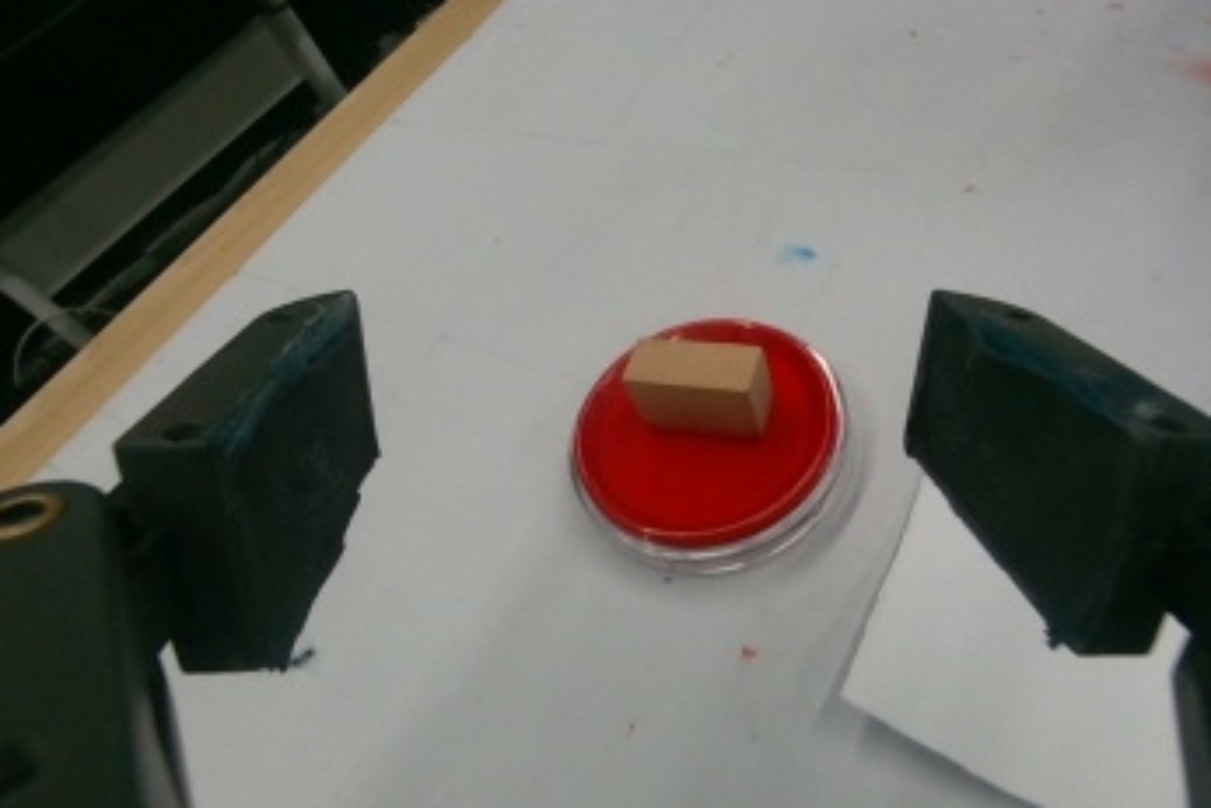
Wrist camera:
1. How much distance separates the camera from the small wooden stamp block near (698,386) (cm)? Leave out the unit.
19.4
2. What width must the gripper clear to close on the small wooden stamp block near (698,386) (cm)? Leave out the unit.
2.4
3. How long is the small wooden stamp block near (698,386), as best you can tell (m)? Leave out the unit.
0.039
